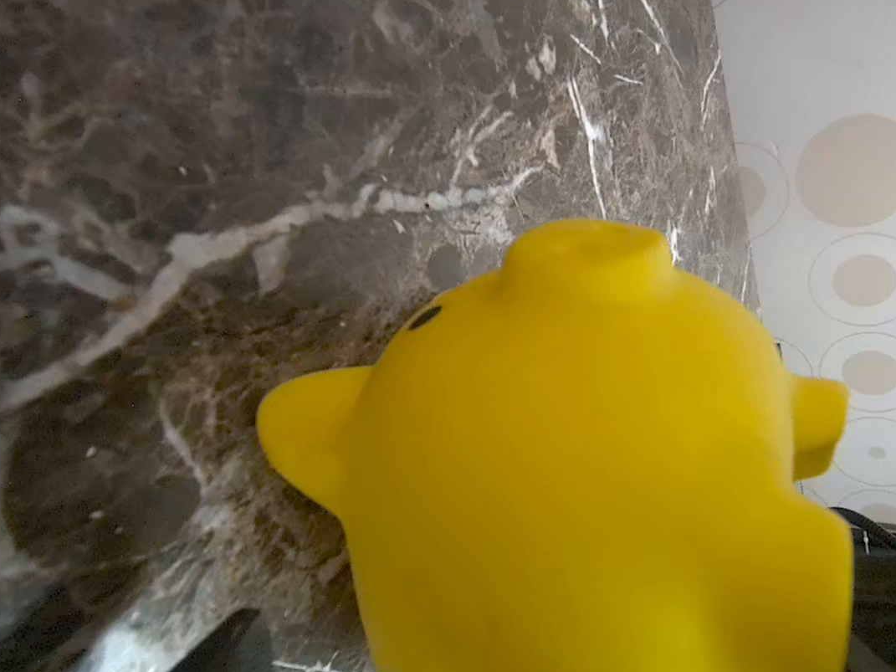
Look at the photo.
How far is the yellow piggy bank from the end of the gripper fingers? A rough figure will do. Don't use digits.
three centimetres

